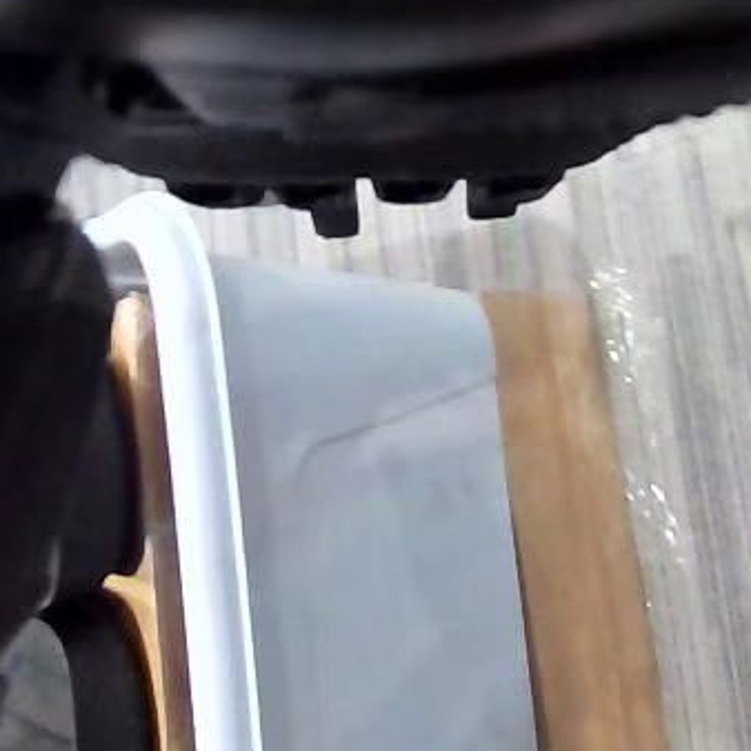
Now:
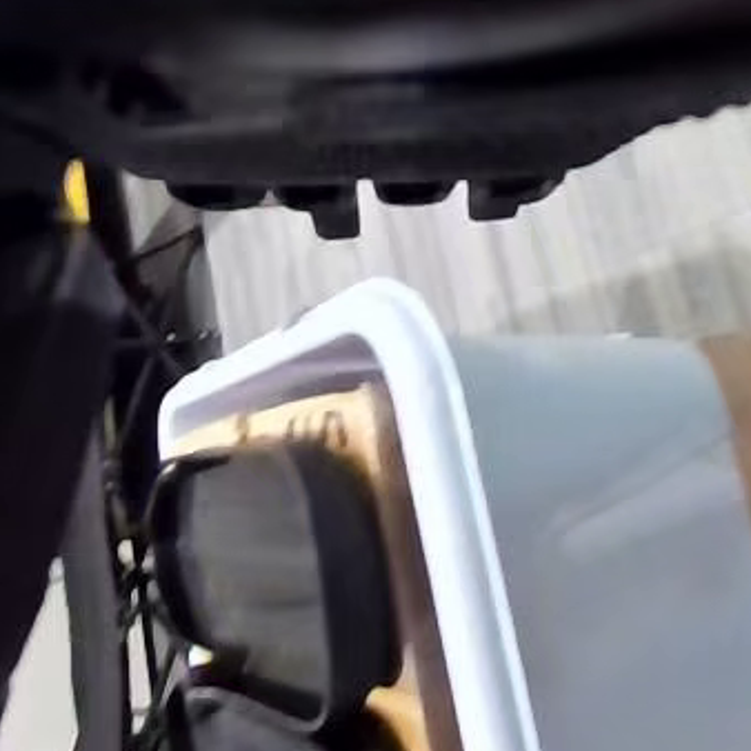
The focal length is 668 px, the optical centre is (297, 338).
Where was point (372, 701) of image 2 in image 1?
[109, 585]
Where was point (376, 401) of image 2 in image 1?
[140, 310]
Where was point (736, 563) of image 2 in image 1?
[479, 489]
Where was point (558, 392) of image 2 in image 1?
[324, 321]
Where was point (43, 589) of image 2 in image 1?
moved
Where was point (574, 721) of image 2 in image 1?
[292, 608]
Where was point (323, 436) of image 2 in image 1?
hidden
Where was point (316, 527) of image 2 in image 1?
hidden
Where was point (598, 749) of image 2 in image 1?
[314, 634]
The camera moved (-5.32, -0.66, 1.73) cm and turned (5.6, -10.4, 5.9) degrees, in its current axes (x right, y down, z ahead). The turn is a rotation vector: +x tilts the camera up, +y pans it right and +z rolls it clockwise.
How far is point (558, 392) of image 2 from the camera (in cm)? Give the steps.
Same point in image 1: (324, 321)
Lens distortion: small
With the camera's turn undone = (324, 321) rotated by (-5.6, 10.4, -5.9) degrees = (449, 378)
Parallax in x = 449 - 558 = -109 px
Pixels from centre = 449 - 297 = 152 px
Depth = (focal length · move right - pixels from centre · move ahead) / parallax = (668 · (-5.32) - 152 · 1.73) / (-109) = (-3553.76 - 262.96) / (-109) = -3816.72 / (-109) = 35.0 cm
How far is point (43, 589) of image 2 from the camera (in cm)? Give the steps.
Same point in image 1: it moved, so can't triangulate
Estimated depth ≈ 7.0 cm
